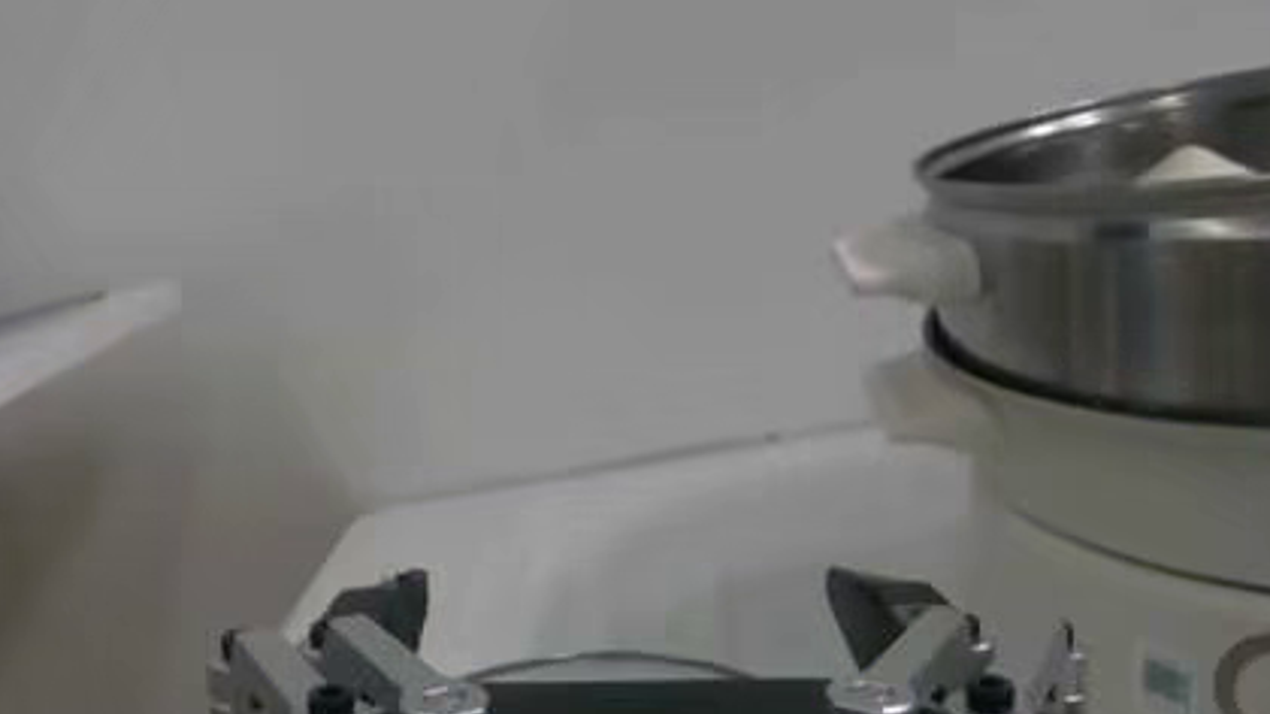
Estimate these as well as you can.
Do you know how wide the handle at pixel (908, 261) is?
55mm
